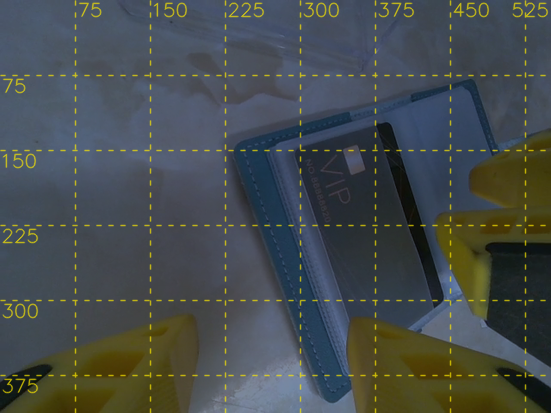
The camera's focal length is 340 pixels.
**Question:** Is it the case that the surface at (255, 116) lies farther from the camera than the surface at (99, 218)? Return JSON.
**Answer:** {"result": true}

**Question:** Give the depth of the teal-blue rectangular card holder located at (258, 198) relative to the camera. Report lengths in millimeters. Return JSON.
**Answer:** {"result_mm": 122}

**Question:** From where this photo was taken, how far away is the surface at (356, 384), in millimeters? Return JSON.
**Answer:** {"result_mm": 87}

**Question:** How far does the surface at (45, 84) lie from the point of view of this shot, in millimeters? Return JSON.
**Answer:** {"result_mm": 102}

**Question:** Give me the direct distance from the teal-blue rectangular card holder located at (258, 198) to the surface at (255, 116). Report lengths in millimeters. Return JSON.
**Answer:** {"result_mm": 34}

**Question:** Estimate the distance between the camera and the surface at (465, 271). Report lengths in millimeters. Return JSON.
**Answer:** {"result_mm": 119}

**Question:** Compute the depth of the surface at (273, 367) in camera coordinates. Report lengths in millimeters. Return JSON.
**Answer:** {"result_mm": 124}

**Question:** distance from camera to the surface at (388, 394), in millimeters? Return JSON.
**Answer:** {"result_mm": 64}

